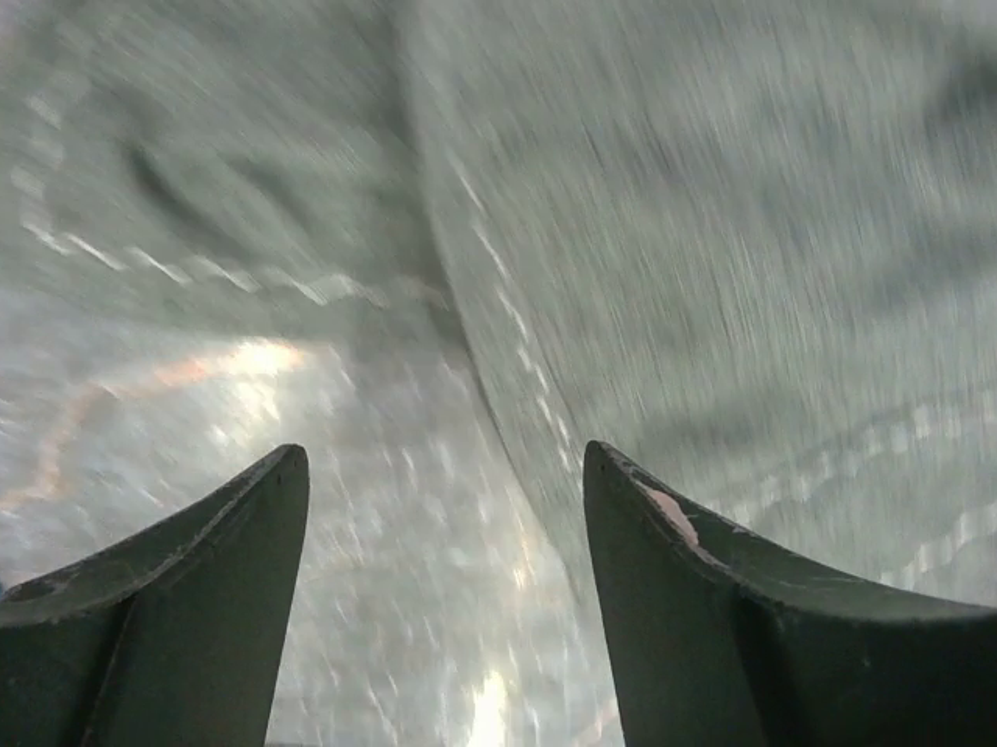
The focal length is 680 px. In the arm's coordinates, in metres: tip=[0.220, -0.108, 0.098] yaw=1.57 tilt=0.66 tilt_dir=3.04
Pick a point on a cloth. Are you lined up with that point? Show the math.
Cloth: pixel (731, 206)
Spot straight below the gripper: (423, 369)
Offset right in the image: about 0.106 m
Offset up in the image: about 0.056 m
Image right, in the arm's axes = (cos(yaw), sin(yaw)) = (cos(1.57), sin(1.57)) = (0.001, 1.000)
Image up, in the arm's axes = (-sin(yaw), cos(yaw)) = (-1.000, 0.001)
Move = offset right * image right + offset up * image up = 0.106 * (0.001, 1.000) + 0.056 * (-1.000, 0.001) = (-0.056, 0.106) m
New position = tip + move = (0.220, -0.108) + (-0.056, 0.106) = (0.164, -0.002) m
Length of the move = sqrt((-0.056)^2 + 0.106^2) = 0.120 m
Lined up (within 0.02 m)? 0.120 >= 0.02, so no
